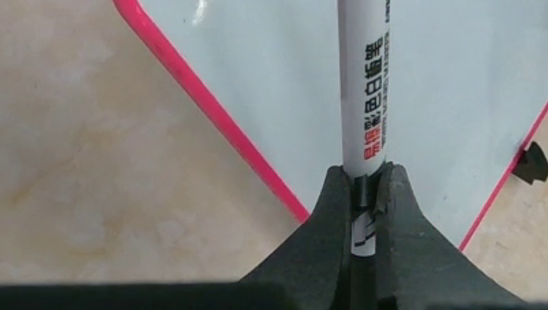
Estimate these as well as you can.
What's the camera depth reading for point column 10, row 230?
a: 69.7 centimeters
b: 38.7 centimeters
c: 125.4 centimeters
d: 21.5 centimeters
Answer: b
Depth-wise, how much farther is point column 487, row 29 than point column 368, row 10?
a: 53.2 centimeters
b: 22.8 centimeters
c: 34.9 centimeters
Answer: b
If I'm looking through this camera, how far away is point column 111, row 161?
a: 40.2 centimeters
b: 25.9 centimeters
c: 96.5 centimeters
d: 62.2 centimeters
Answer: a
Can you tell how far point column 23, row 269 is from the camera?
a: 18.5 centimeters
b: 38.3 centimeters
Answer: b
